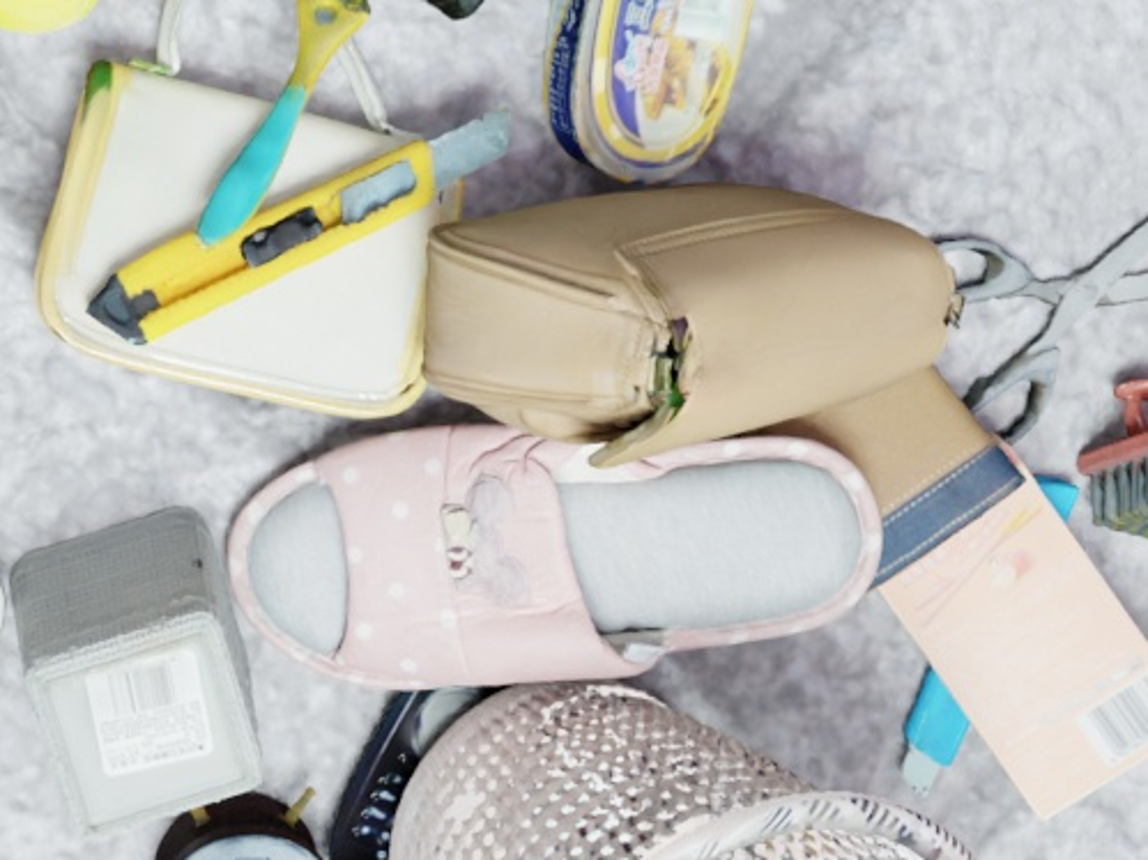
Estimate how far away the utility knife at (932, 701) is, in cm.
96.7
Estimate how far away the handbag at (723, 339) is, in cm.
83.3
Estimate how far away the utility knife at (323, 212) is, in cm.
83.4
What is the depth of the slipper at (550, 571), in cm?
88.1
